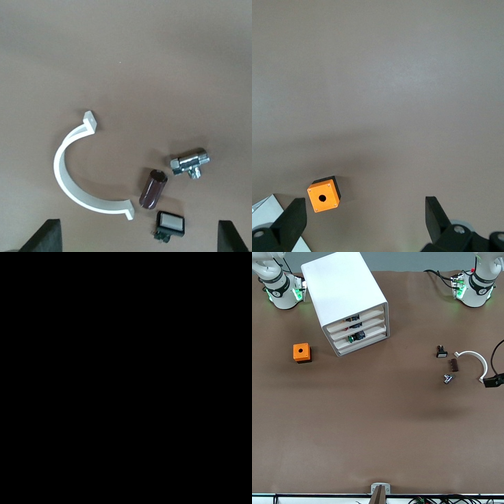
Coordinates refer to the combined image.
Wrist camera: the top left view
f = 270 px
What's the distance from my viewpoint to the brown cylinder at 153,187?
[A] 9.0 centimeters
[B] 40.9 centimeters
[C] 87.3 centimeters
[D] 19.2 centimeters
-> B
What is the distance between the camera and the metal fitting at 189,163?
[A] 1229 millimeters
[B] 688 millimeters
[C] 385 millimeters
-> C
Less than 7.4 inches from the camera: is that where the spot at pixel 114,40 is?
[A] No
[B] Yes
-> A
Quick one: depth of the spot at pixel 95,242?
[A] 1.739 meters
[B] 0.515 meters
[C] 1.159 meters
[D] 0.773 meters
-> B
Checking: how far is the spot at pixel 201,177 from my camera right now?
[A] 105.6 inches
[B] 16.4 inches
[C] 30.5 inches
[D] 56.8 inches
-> B
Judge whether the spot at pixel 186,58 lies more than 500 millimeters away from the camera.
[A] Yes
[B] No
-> B
